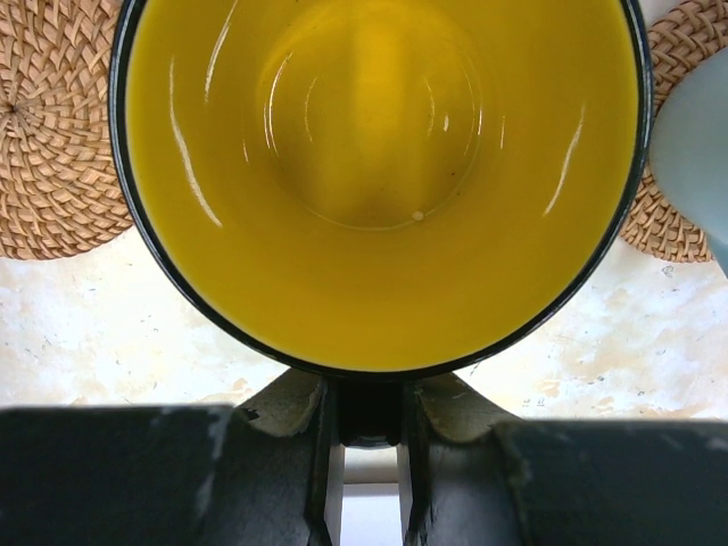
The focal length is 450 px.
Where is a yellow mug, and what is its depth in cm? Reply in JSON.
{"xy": [378, 184], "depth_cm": 15.5}
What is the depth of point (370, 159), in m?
0.153
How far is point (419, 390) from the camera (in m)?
0.087
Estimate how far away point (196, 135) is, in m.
0.096
